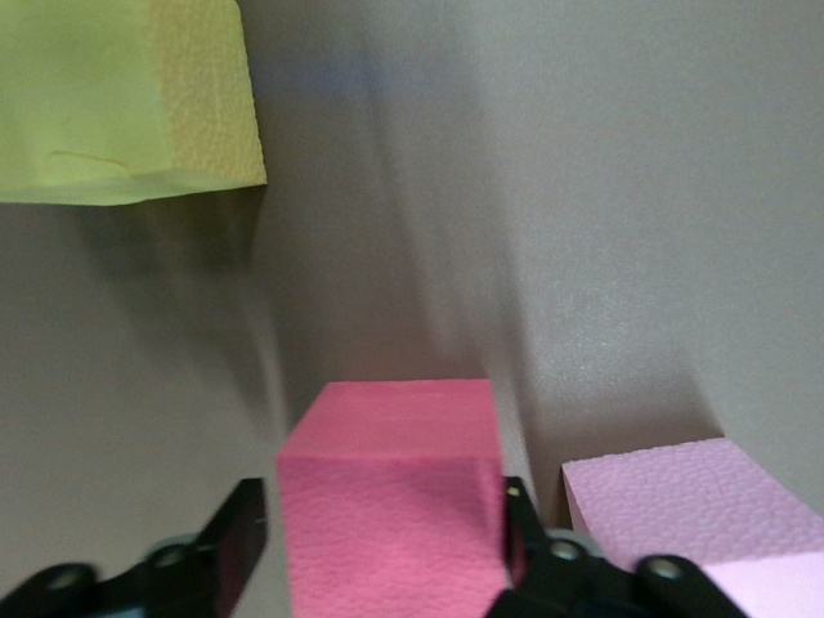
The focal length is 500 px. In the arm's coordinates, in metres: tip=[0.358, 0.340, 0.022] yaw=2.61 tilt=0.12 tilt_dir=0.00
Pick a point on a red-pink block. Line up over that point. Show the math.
Red-pink block: pixel (390, 477)
Where the gripper would land: (382, 492)
Error right in the image ≈ 0.008 m
Error up in the image ≈ 0.023 m
Image right, in the arm's axes = (cos(yaw), sin(yaw)) = (cos(2.61), sin(2.61)) = (-0.862, 0.507)
Image up, in the arm's axes = (-sin(yaw), cos(yaw)) = (-0.507, -0.862)
Move = error right × image right + error up × image up = 0.008 × (-0.862, 0.507) + 0.023 × (-0.507, -0.862) = (-0.019, -0.016) m
New position = tip + move = (0.358, 0.340) + (-0.019, -0.016) = (0.339, 0.324) m
Distance to move = √((-0.019)² + (-0.016)²) = 0.025 m
Lined up already (within 0.02 m)? 0.025 ≥ 0.02, so no
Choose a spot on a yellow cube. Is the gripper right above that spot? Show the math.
Yellow cube: pixel (126, 106)
Where the gripper would land: (382, 492)
Error right in the image ≈ -0.053 m
Error up in the image ≈ 0.115 m
Image right, in the arm's axes = (cos(yaw), sin(yaw)) = (cos(2.61), sin(2.61)) = (-0.862, 0.507)
Image up, in the arm's axes = (-sin(yaw), cos(yaw)) = (-0.507, -0.862)
Move = error right × image right + error up × image up = -0.053 × (-0.862, 0.507) + 0.115 × (-0.507, -0.862) = (-0.013, -0.126) m
New position = tip + move = (0.358, 0.340) + (-0.013, -0.126) = (0.345, 0.214) m
Distance to move = √((-0.013)² + (-0.126)²) = 0.127 m
Lined up (within 0.02 m)? 0.127 ≥ 0.02, so no
